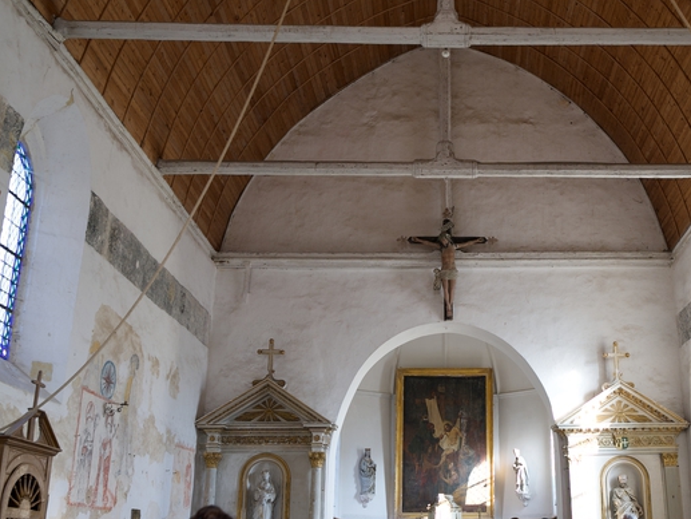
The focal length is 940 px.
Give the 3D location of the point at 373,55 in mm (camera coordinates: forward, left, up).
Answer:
(15016, -477, 3237)

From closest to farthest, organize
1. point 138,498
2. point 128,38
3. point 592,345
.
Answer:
point 128,38 → point 138,498 → point 592,345

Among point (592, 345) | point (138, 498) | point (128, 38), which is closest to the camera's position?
point (128, 38)

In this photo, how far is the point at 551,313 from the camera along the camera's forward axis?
14.0 m

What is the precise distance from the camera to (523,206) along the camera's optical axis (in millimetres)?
14475

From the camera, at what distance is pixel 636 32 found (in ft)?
28.7

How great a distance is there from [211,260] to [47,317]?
5274 mm

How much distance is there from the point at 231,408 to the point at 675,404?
6438mm

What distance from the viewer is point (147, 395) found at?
11.6 metres

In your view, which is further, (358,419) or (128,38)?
(358,419)

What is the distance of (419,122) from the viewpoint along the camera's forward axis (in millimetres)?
14816

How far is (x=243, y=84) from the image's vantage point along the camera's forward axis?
12.8 meters

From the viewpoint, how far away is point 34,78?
8.74 metres

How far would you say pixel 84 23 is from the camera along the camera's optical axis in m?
8.93

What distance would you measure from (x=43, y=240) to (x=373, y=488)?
821 cm

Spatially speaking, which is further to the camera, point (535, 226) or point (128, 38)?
point (535, 226)

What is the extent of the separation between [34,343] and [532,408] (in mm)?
9554

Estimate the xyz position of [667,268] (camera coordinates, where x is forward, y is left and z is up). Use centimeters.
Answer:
(1399, -497, -13)

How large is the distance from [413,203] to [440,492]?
488cm

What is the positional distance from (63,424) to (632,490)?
790 centimetres

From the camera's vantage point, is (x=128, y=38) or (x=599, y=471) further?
(x=599, y=471)

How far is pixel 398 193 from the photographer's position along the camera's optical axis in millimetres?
14791

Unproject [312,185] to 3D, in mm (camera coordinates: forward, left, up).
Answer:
(15018, 491, 1169)
